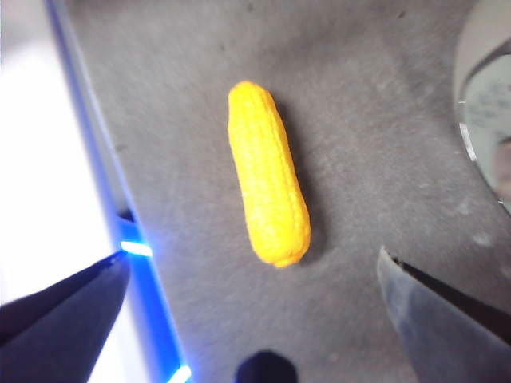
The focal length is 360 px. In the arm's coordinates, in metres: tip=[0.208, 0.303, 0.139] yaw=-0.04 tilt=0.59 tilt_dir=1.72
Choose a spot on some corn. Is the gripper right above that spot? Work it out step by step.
Corn: at (267, 176)
Spot straight below the gripper: (278, 261)
Gap right in the picture: about -0.007 m
Gap up in the picture: about 0.054 m
Picture right, in the arm's axes = (cos(yaw), sin(yaw)) = (cos(-0.04), sin(-0.04)) = (0.999, -0.040)
Picture up, in the arm's axes = (-sin(yaw), cos(yaw)) = (0.040, 0.999)
Move = gap right * picture right + gap up * picture up = -0.007 * (0.999, -0.040) + 0.054 * (0.040, 0.999) = (-0.005, 0.054) m
Target = tip + move = (0.208, 0.303) + (-0.005, 0.054) = (0.203, 0.357) m
Length of the move = sqrt((-0.005)^2 + 0.054^2) = 0.054 m
Lined up (within 0.02 m)? 0.054 >= 0.02, so no
